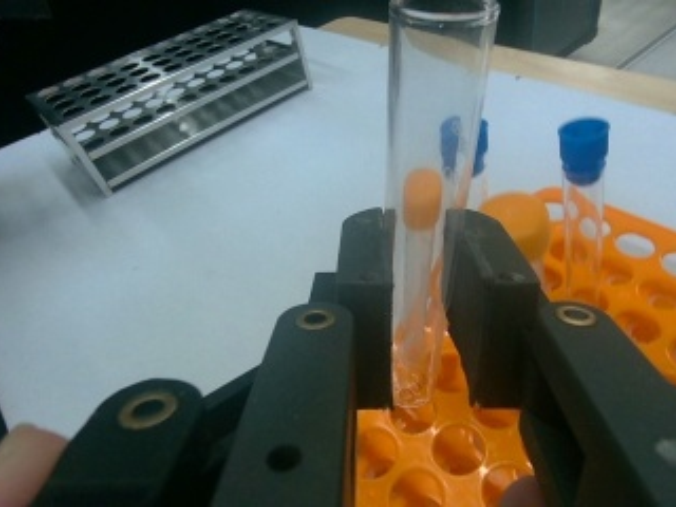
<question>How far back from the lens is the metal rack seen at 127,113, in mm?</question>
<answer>413</answer>
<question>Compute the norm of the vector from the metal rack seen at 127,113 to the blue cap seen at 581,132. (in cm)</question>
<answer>40.4</answer>
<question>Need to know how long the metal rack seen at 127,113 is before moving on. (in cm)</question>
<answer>24.1</answer>
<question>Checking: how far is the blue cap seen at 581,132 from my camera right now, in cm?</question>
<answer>15.4</answer>
